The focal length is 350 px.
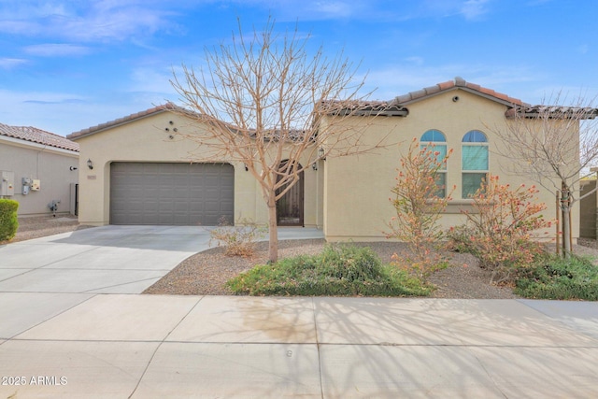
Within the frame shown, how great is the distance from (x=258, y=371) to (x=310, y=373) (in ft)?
1.65

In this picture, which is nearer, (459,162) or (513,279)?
(513,279)

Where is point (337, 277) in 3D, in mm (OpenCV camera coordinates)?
(634, 1284, 5711)

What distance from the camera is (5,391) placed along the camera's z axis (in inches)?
119

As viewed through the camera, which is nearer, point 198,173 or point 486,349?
point 486,349

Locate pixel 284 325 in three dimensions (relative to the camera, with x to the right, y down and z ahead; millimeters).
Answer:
(-180, 1564, 4328)

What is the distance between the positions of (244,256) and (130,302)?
3036mm

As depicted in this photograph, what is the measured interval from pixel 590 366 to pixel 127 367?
4.59 metres

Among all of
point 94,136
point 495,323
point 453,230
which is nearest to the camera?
point 495,323

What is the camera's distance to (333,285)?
554cm

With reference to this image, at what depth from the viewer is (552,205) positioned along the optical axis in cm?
989

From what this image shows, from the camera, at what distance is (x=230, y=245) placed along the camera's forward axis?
794 cm

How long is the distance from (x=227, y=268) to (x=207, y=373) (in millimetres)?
3670

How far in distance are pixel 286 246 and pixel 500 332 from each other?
5791 millimetres

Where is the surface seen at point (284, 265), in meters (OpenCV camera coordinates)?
(-0.26, 1.17, 6.17)

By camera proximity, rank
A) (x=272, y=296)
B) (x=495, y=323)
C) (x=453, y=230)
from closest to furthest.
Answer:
(x=495, y=323), (x=272, y=296), (x=453, y=230)

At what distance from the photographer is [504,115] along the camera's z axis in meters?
9.73

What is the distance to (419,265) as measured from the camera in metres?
5.93

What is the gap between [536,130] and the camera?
8680 millimetres

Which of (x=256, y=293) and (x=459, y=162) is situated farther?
(x=459, y=162)

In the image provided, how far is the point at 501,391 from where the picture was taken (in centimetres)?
313

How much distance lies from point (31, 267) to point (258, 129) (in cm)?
532

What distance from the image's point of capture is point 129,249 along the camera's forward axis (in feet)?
28.8
